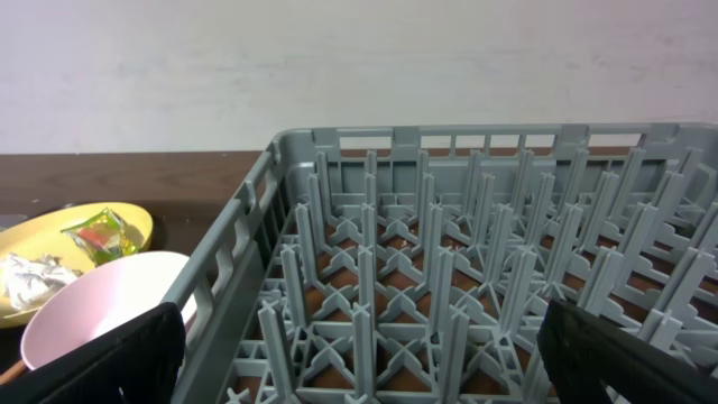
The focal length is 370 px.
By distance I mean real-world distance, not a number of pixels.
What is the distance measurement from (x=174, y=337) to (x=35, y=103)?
2.491 ft

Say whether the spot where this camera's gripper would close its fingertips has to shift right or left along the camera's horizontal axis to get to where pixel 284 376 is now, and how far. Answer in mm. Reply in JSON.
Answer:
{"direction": "left", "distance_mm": 46}

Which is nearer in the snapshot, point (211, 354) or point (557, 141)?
point (211, 354)

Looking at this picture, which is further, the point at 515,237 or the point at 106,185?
the point at 106,185

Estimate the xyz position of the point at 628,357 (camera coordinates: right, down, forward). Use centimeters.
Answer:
(5.1, 2.9, 6.7)

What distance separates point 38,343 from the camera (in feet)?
0.807

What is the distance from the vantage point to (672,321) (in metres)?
0.188

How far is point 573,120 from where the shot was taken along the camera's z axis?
57.6 cm

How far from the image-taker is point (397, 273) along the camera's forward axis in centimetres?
35.4

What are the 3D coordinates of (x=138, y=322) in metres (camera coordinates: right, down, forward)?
(-0.047, 0.027, 0.079)

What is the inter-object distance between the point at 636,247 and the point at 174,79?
64.1 centimetres

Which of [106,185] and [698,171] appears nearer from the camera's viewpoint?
[698,171]

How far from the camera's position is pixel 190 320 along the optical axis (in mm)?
249

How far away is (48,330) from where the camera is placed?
0.259 metres

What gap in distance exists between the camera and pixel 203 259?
0.231m

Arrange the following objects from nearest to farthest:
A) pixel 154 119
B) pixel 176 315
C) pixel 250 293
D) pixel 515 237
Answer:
1. pixel 176 315
2. pixel 250 293
3. pixel 515 237
4. pixel 154 119

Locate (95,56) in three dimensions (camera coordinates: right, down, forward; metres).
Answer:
(-0.414, -0.229, 0.574)

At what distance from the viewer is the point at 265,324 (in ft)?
0.678

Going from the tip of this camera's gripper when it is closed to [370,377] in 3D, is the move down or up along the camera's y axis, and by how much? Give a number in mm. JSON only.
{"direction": "down", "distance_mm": 77}

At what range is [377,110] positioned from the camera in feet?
1.932

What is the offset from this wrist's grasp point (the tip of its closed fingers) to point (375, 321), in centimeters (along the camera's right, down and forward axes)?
(1.5, 5.9, 18.8)

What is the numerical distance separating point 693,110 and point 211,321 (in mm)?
726

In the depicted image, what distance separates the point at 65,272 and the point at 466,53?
563 mm

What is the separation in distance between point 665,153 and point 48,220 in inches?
28.29

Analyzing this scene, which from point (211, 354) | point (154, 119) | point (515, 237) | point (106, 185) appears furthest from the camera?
point (154, 119)

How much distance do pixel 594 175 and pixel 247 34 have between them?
19.99 inches

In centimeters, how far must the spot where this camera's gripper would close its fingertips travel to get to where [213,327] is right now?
18.3
